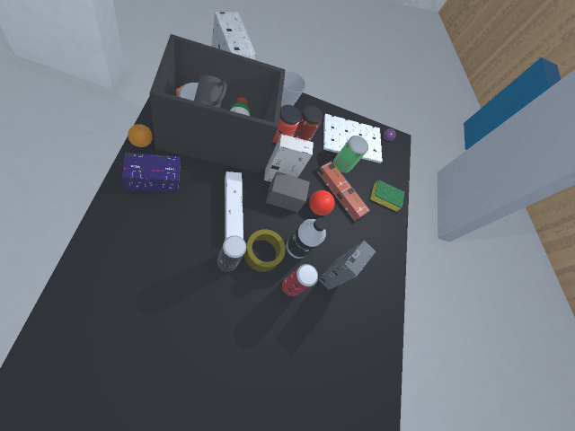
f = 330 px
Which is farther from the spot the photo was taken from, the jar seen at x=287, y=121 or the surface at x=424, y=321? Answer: The surface at x=424, y=321.
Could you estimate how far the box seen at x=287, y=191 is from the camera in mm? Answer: 920 mm.
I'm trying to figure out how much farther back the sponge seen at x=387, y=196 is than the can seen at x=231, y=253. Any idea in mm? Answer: 330 mm.
